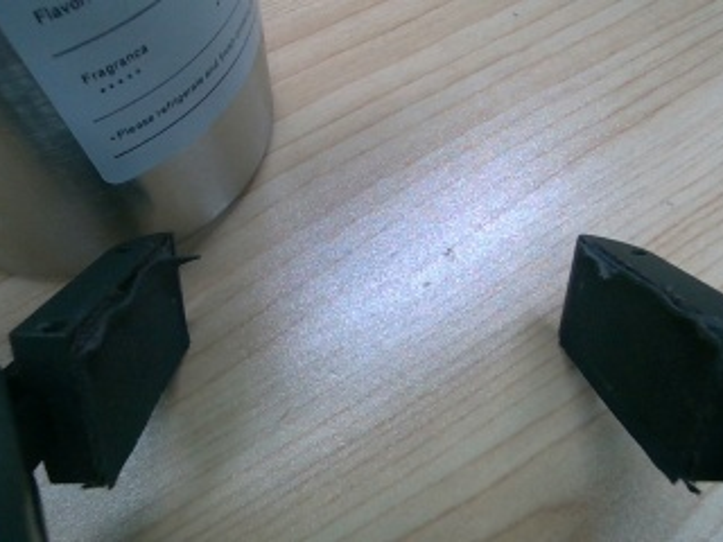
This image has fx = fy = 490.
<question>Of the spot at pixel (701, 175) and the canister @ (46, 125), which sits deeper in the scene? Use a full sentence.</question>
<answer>In this photo, of the spot at pixel (701, 175) and the canister @ (46, 125), the more distant one is the spot at pixel (701, 175).</answer>
